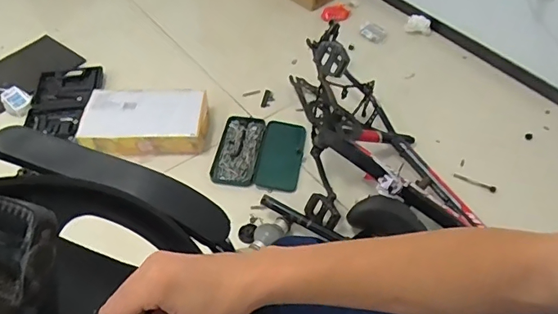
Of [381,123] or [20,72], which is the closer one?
[381,123]

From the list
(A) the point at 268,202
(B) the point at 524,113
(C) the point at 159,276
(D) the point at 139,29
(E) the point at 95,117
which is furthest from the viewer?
(D) the point at 139,29

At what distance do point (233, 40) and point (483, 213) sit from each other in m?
1.138

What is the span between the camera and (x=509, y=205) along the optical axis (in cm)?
128.9

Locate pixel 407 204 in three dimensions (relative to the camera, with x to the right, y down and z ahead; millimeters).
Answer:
(310, 114, 1153)

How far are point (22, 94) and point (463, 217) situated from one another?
1.364 metres

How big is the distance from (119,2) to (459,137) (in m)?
1.445

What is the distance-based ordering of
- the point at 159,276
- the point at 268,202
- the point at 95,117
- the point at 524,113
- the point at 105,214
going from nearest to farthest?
1. the point at 159,276
2. the point at 105,214
3. the point at 268,202
4. the point at 95,117
5. the point at 524,113

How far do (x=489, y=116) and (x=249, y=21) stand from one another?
38.46 inches

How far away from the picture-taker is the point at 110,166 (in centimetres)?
51.7

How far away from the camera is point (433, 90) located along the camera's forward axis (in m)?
1.579

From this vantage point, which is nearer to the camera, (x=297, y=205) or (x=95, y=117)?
(x=297, y=205)

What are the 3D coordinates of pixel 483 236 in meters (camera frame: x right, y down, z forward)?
(0.166, 0.065, 0.386)

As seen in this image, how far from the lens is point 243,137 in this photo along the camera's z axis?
140.6 centimetres

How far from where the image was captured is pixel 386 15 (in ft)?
5.877

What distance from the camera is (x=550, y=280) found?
346 millimetres

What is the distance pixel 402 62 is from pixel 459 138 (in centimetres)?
34.9

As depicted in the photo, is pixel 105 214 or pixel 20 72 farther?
pixel 20 72

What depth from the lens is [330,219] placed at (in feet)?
3.867

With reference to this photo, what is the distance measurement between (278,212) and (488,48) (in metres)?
0.931

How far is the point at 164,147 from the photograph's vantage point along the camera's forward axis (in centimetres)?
135.4

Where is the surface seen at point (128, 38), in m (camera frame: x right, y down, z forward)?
(-0.550, -0.434, 1.733)

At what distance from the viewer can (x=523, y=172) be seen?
1.363m
